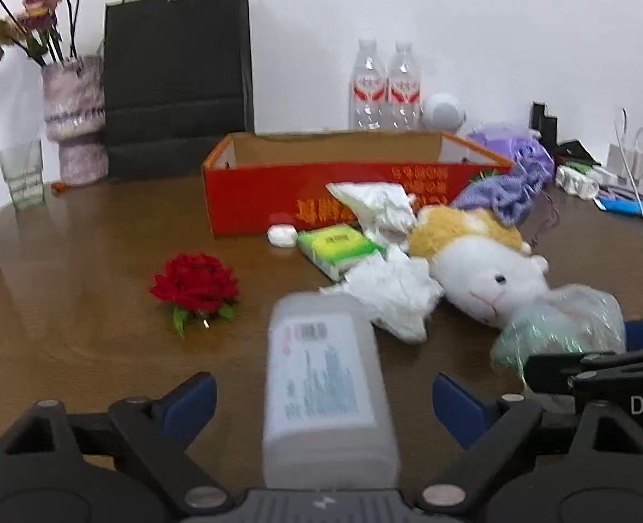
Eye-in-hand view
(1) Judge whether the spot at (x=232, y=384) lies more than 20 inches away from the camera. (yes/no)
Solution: No.
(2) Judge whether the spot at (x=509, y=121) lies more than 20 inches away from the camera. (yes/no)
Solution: Yes.
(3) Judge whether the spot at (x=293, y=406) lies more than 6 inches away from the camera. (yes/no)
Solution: No.
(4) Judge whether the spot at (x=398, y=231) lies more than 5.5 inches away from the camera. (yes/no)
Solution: Yes.
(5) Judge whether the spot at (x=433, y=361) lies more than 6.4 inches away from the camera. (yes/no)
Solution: Yes.
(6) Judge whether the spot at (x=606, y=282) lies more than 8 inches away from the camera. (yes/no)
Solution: Yes.
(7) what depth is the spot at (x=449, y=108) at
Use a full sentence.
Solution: The spot at (x=449, y=108) lies at roughly 26.2 inches from the camera.
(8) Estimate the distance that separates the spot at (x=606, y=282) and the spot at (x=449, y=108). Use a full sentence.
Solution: The 3D distance between the spot at (x=606, y=282) and the spot at (x=449, y=108) comes to 18.2 inches.
